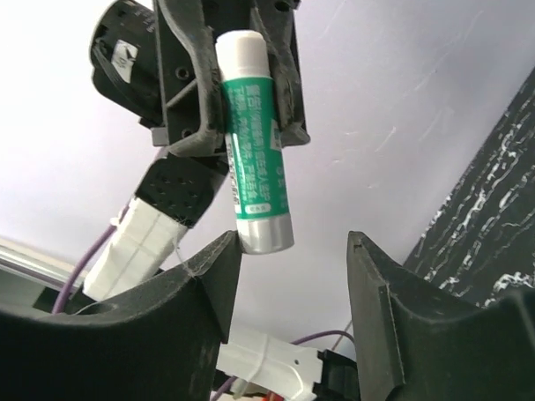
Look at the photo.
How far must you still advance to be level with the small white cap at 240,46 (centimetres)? 3.5
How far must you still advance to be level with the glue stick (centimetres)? 1.3
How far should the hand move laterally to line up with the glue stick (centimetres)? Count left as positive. 1.1
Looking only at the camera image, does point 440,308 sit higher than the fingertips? no
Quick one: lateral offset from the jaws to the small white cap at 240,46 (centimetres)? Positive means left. 1.5
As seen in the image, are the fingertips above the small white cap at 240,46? no
